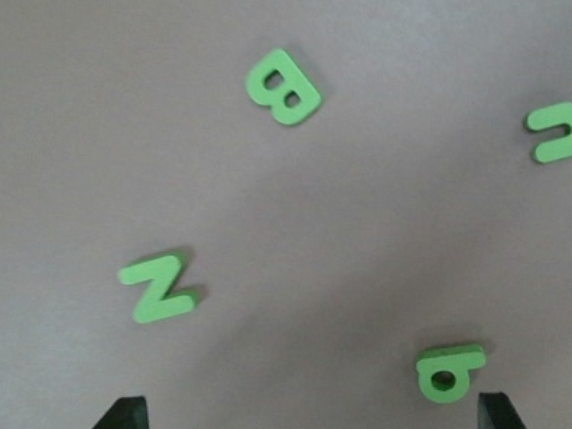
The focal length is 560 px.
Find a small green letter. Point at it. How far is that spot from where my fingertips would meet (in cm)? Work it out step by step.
Where the fingertips would meet: at (314, 403), depth ≈ 16.4 cm
Small green letter: at (292, 100), depth ≈ 25.2 cm
Ahead = object depth - fingertip depth = 25.2 - 16.4 = 8.8 cm
Right of the fingertips ≈ -1.6 cm
Down from the fingertips ≈ -10.5 cm
Straight-line distance = sqrt(ahead^2 + right^2 + down^2) = sqrt(8.8^2 + (-1.6)^2 + (-10.5)^2) = 13.8 cm
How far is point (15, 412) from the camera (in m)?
0.29
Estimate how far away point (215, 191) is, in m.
0.26
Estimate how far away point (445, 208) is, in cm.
25.5
